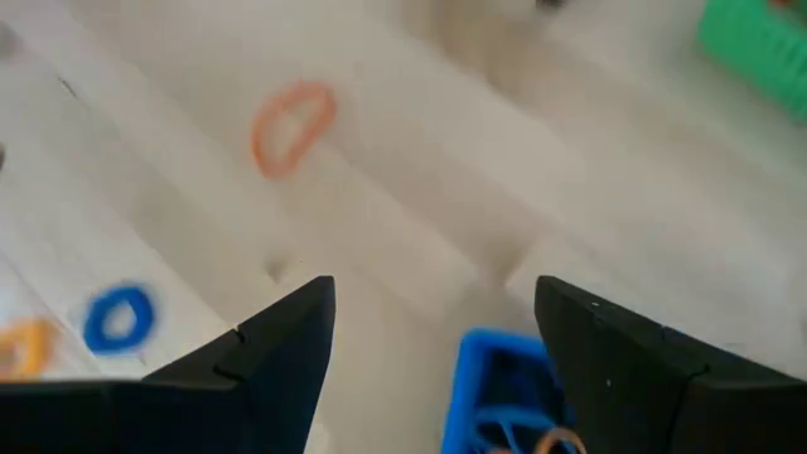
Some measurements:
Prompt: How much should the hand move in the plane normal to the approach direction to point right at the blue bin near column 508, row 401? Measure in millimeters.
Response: 46 millimeters right, 106 millimeters down.

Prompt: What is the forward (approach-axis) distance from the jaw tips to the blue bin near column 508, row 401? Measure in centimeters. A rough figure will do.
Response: 7 centimeters.

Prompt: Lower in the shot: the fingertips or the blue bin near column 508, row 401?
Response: The blue bin near column 508, row 401.

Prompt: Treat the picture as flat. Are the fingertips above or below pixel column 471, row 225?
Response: Below.

